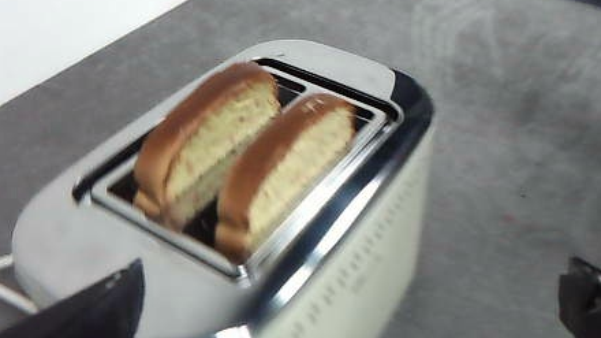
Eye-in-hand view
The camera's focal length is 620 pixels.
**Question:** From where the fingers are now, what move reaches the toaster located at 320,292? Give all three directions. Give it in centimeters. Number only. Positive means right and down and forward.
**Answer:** [-1.8, +10.7, +16.1]

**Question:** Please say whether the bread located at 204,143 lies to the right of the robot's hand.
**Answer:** No.

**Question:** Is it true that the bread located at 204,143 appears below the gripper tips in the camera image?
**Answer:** No.

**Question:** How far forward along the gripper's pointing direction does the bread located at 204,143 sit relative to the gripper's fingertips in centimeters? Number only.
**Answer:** 20.1

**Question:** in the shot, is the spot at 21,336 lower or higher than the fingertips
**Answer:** Lower.

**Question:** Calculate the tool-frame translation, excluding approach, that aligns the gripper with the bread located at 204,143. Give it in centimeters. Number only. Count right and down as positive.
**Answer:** [-8.2, +3.9]

